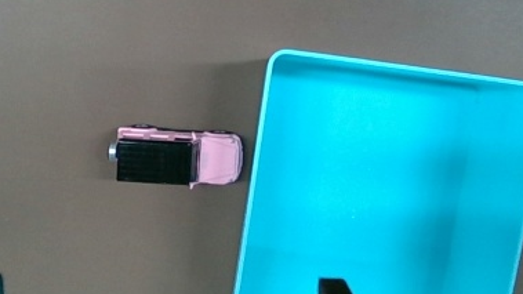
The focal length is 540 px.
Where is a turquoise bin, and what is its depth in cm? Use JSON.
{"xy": [395, 173], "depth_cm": 55.4}
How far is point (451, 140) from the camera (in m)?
0.549
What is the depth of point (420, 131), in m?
0.550
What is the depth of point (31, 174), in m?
0.564
